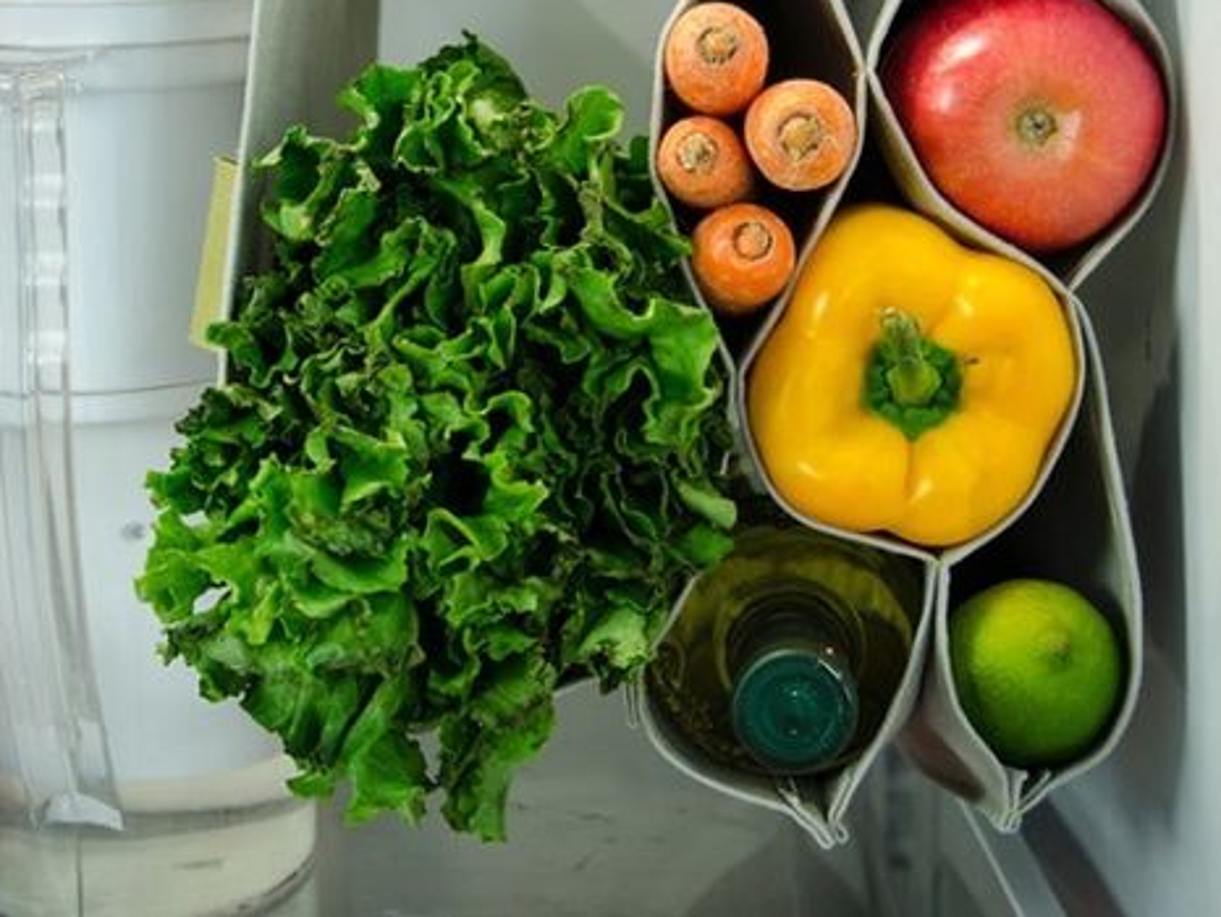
> What's the depth of the red apple at 1028,108 in this frame?
37.8 inches
> Tell me how far into the scene the yellow bell pepper at 910,381 sits, measured from the camera.
37.4 inches
> Not the pixel distance, the real one: how far is the yellow bell pepper at 910,381 from the white plastic lid at 98,3?
10.8 inches
> Estimate the camera's range to the white plastic lid at 98,3.
40.1 inches
> Compute the depth of the hanging fabric fridge organizer at 839,30 in camera coordinates.
37.8 inches
> How far does the glass bottle at 789,651 lie from the point of view of this shot?
37.8 inches
> what depth is the spot at 454,527 at
34.7 inches
> what depth is the spot at 1072,622 at
38.3 inches
